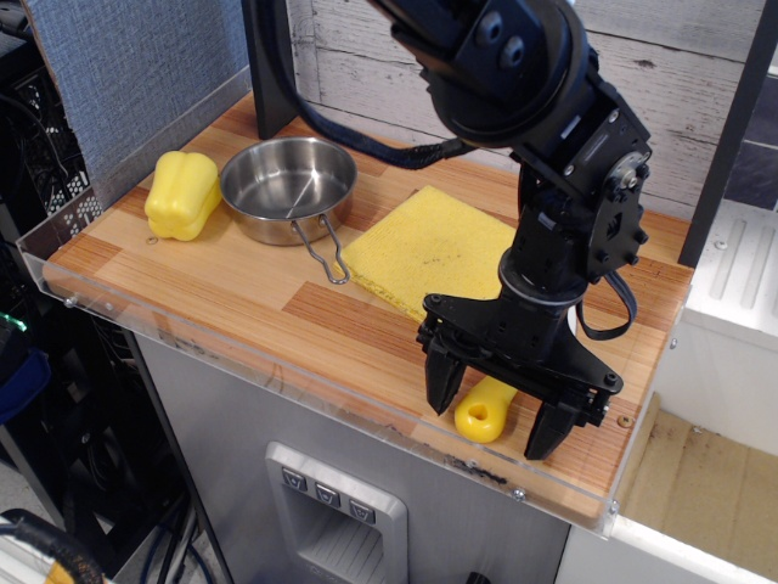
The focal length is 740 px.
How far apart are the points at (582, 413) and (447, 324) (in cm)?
7.9
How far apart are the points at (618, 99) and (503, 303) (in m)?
0.119
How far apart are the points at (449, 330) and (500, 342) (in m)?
0.032
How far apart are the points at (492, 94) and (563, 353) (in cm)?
18.4
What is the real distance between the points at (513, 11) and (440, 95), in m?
0.037
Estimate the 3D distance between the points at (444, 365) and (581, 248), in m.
0.104
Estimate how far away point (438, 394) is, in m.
0.392
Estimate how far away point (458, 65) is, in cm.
18.5
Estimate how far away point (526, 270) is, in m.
0.319
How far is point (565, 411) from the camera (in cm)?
35.1
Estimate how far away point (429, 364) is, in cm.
38.0
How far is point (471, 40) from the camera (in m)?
0.183
